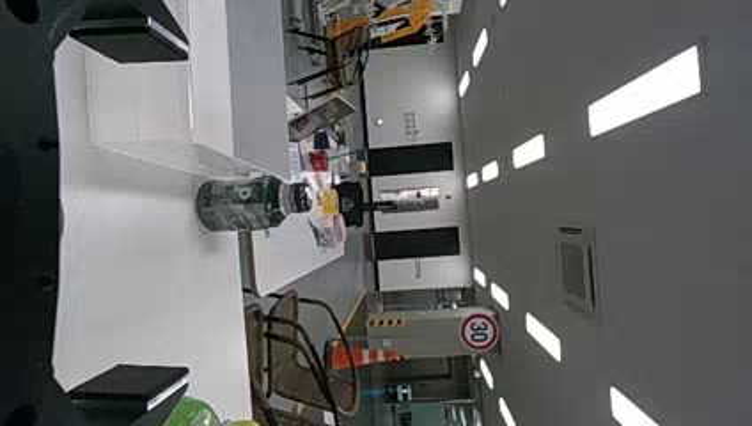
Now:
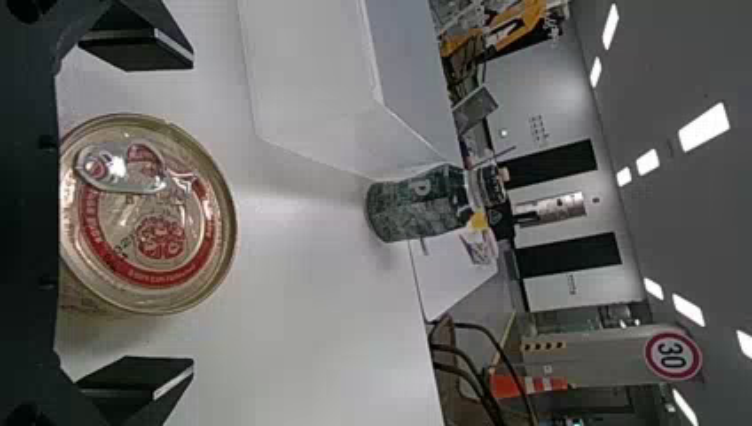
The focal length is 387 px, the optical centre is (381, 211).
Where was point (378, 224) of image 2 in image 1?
[205, 216]
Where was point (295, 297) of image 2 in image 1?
[113, 275]
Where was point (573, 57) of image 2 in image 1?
[448, 65]
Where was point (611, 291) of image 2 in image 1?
[448, 277]
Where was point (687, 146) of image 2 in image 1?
[517, 164]
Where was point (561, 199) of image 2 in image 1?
[420, 192]
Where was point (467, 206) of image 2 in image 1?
[278, 210]
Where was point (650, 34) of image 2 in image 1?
[506, 63]
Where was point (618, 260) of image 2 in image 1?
[457, 251]
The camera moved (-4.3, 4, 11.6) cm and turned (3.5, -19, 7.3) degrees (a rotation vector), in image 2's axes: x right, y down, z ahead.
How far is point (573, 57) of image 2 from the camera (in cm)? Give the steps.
In image 1: (448, 65)
Lens distortion: small
Without the rotation = (448, 65) rotated by (-3.5, 19, -7.3) degrees = (569, 60)
Shift in x = 569 - 573 = -4 px, too small to triangulate
Estimated depth ≈ 680.8 cm
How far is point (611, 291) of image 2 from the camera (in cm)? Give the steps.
In image 1: (448, 277)
Lens distortion: small
Without the rotation = (448, 277) rotated by (-3.5, 19, -7.3) degrees = (607, 293)
Shift in x = 607 - 611 = -4 px, too small to triangulate
Estimated depth ≈ 630.3 cm
